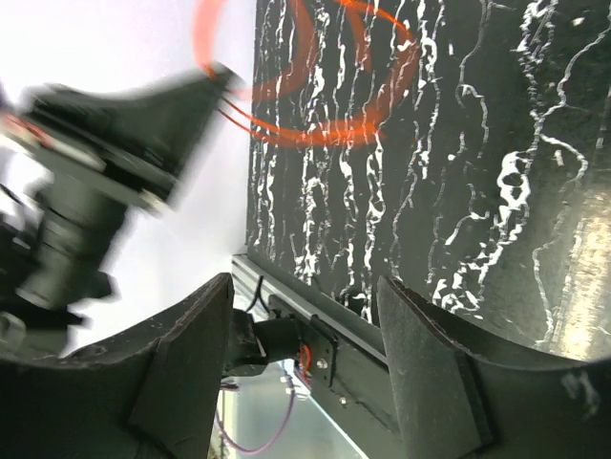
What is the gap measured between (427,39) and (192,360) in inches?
14.35

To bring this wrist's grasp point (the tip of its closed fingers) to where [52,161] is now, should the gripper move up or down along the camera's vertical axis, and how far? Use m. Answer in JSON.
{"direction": "up", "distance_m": 0.062}

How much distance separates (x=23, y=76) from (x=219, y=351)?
27.05 inches

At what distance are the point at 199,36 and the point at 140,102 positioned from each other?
1.829 feet

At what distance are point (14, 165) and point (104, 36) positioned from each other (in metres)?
0.260

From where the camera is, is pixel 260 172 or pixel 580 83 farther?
pixel 260 172

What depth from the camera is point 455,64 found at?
326mm

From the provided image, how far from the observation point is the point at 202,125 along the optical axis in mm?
247

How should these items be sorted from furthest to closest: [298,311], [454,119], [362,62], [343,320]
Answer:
[298,311], [343,320], [362,62], [454,119]

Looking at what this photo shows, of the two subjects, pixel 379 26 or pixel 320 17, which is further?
pixel 320 17

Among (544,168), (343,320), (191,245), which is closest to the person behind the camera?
(544,168)

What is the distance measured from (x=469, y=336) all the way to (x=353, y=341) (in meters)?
0.408

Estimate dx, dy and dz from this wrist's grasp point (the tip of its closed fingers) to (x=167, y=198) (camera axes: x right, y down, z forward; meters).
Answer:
(-0.094, -0.043, 0.103)

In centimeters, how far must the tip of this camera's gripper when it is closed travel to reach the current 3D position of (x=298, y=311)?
44.5

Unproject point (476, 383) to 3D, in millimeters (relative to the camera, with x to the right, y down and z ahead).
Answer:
(28, 25, 62)

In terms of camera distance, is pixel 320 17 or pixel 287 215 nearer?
pixel 320 17

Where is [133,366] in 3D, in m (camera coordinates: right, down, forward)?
(-0.031, 0.023, 0.064)

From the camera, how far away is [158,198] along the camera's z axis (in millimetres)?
249

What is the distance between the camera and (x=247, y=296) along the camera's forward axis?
770 mm

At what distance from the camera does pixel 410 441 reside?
0.103 meters

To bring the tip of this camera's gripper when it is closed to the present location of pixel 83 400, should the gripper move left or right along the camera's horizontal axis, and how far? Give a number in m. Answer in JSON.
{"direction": "left", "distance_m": 0.029}

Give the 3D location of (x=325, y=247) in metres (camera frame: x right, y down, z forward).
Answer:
(0.022, 0.019, 0.516)

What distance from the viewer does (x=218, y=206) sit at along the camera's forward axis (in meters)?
0.789

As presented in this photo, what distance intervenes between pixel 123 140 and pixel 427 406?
22.7 centimetres

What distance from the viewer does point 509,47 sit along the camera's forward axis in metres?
0.285

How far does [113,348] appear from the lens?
76 millimetres

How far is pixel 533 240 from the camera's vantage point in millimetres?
276
